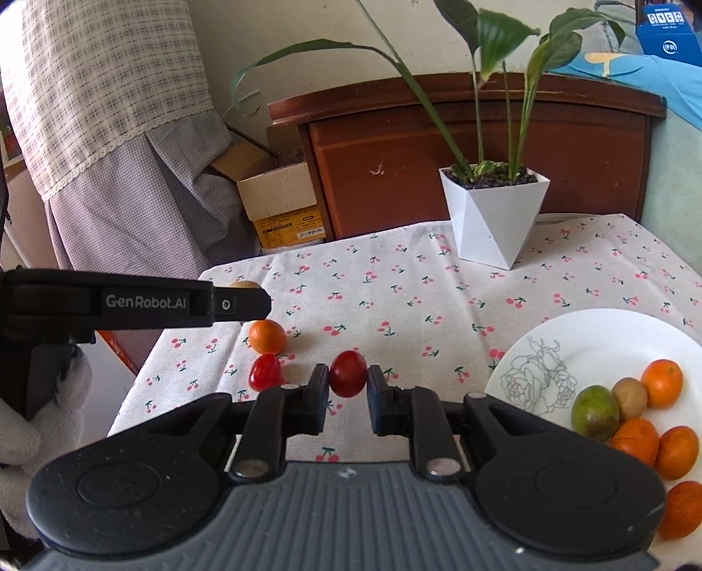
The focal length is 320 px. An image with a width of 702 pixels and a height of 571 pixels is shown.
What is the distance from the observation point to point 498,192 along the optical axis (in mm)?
240

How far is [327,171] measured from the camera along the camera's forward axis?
1.115 feet

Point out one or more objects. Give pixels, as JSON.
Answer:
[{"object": "checked lace-edged curtain", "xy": [109, 88]}]

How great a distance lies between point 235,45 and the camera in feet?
1.84

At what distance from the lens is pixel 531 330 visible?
0.20 meters

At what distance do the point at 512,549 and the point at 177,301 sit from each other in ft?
0.38

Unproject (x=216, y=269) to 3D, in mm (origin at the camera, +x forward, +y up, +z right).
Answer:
(393, 33, -164)

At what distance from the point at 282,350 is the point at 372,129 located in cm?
23.2

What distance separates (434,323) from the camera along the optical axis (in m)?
0.25

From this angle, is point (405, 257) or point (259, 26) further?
point (259, 26)

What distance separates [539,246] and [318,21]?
0.64 meters

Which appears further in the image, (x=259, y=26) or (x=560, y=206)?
(x=259, y=26)

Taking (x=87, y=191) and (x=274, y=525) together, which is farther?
(x=87, y=191)

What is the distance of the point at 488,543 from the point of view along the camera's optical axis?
0.04 meters

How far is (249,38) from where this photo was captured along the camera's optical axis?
1.807ft

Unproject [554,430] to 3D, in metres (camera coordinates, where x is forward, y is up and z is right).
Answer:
(0.062, -0.033, 0.050)

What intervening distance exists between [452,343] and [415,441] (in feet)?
0.56

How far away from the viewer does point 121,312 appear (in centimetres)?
8.5
